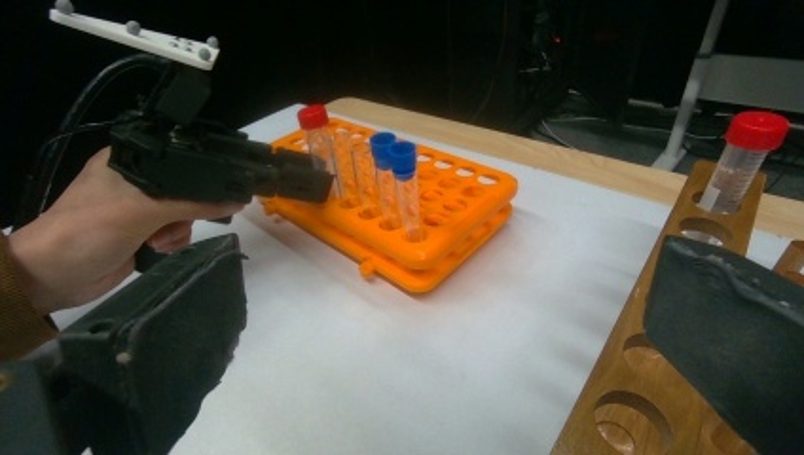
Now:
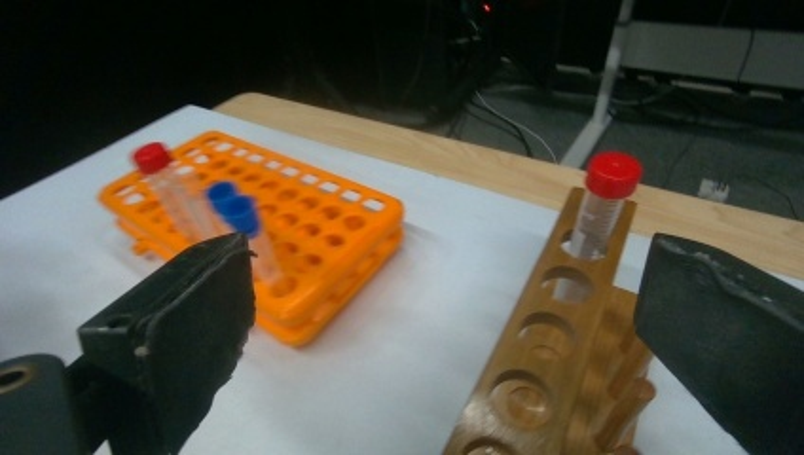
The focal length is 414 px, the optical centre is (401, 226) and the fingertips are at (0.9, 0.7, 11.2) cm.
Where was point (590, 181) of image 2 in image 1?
[733, 135]
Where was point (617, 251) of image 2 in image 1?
[751, 211]
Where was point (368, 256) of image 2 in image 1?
[482, 224]
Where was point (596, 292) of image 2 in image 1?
[734, 238]
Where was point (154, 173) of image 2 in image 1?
[318, 128]
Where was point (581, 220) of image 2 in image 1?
[717, 177]
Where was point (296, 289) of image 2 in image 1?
[428, 238]
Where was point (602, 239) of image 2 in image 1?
[737, 195]
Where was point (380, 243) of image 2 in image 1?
[492, 214]
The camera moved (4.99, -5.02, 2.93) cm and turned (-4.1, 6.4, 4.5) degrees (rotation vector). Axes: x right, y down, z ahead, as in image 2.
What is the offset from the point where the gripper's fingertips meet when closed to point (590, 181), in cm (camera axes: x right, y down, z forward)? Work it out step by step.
Match in image 1: (733, 135)
Lens distortion: small
With the camera's turn undone = (733, 135) rotated by (4.1, -6.4, -4.5) degrees = (660, 89)
Shift in y = 89 - 181 = -92 px
Pixels from centre = 89 - 226 = -137 px
Depth = (focal length * move down - pixels from centre * move ahead) / shift = (414 * (-5.02) - (-137) * 2.93) / (-92) = (-2078.28 - (-401.41)) / (-92) = -1676.87 / (-92) = 18.2 cm
Right of the camera = (x - centre x) * depth / focal length = (590 - 401) * 18.2 / 414 = 8.3 cm
Down from the camera = (y - centre y) * depth / focal length = (181 - 226) * 18.2 / 414 = -2.0 cm
From the fingertips = (right, down, depth) - fingertips = (8.3, -2.0, 18.2) - (0.9, 0.7, 11.2) = (7.4, -2.7, 7.0) cm
Would the fingertips close on that exact spot? no
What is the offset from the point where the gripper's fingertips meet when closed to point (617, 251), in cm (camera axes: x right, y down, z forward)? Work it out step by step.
Match in image 1: (751, 211)
Lens distortion: small
With the camera's turn undone = (751, 211) rotated by (4.1, -6.4, -4.5) degrees = (677, 160)
Shift in y = 160 - 251 = -91 px
Pixels from centre = 160 - 226 = -66 px
Depth = (focal length * move down - pixels from centre * move ahead) / shift = (414 * (-5.02) - (-66) * 2.93) / (-91) = (-2078.28 - (-193.38)) / (-91) = -1884.9 / (-91) = 20.7 cm
Right of the camera = (x - centre x) * depth / focal length = (617 - 401) * 20.7 / 414 = 10.8 cm
Down from the camera = (y - centre y) * depth / focal length = (251 - 226) * 20.7 / 414 = 1.2 cm
From the fingertips = (right, down, depth) - fingertips = (10.8, 1.2, 20.7) - (0.9, 0.7, 11.2) = (9.9, 0.5, 9.5) cm
Would the fingertips close on that exact spot? no
